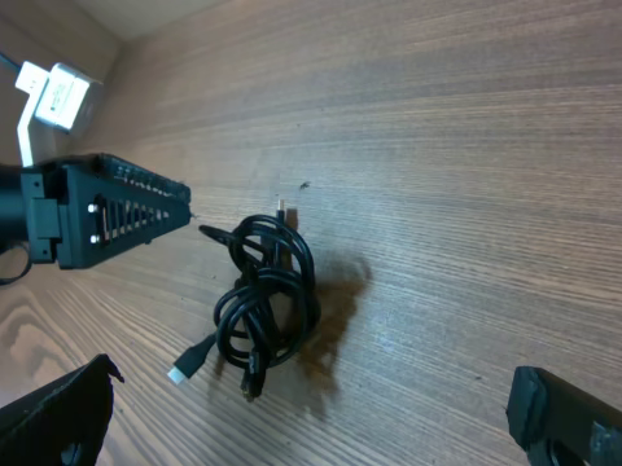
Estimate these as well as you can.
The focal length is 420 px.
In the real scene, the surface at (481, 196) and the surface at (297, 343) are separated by 17.6 cm, point to point.
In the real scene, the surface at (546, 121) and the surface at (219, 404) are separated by 34.7 cm, point to point.
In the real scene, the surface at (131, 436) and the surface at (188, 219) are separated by 26.3 cm, point to point.
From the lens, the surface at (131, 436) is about 42.3 cm away.
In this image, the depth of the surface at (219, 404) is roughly 37.1 cm.
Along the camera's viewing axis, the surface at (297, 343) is 32.6 cm out.
